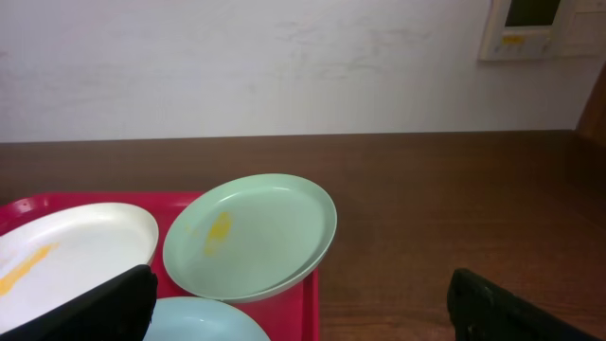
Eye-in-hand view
Along the tool axis, the white plate at (72, 249) sits beyond the tool tip by 20.3 cm.
Measured against the claw, the white plate at (72, 249) lies left.
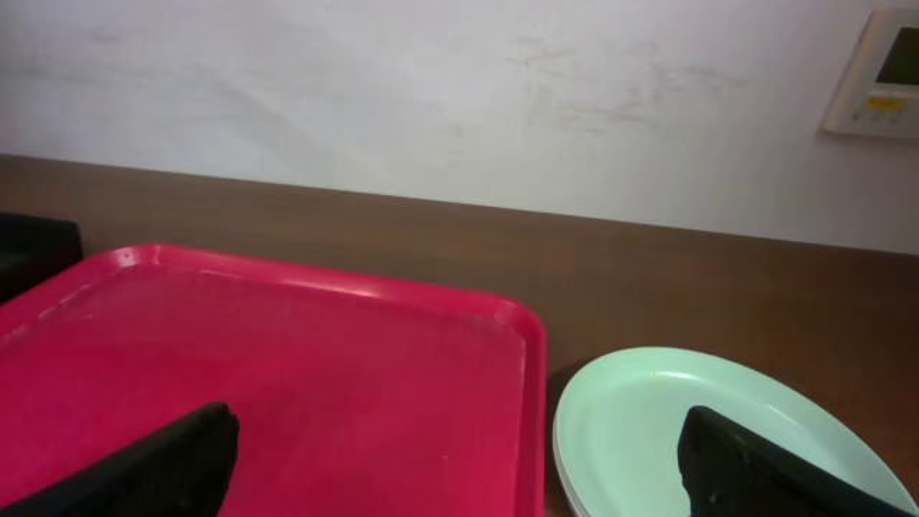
Along the tool axis, the plate at (629, 395) sits beyond the tool tip by 18.8 cm.
Measured against the claw, the red tray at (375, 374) lies left.
